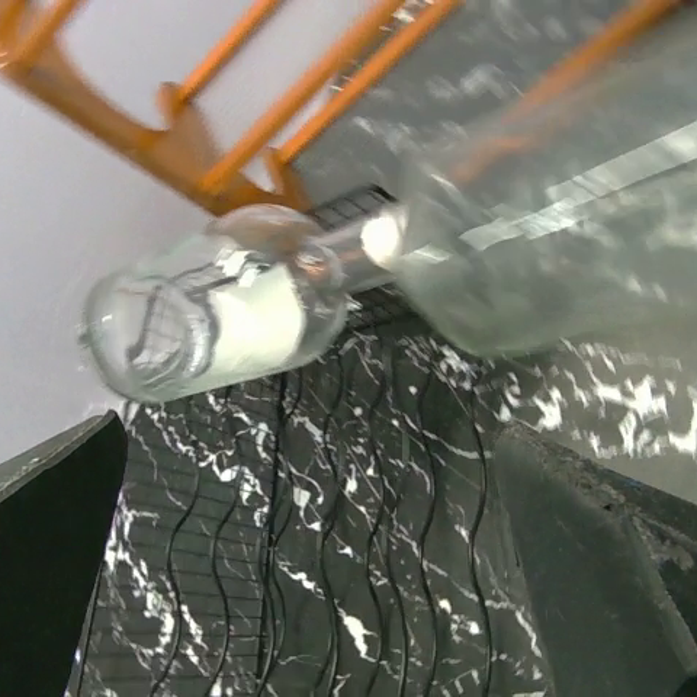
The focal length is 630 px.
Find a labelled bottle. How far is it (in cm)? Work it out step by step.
Pixel: (221, 312)
Edge pixels: (180, 245), (249, 378)
Size in the image = √((249 - 180)² + (378 - 245)²) = 150 px
Physical size ≈ 8.7 cm
Depth = focal length · physical size / size in the image = 630 · 8.7 / 150 = 36.5 cm
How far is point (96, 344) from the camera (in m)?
0.392
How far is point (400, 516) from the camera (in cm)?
42.5
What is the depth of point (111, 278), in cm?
40.1
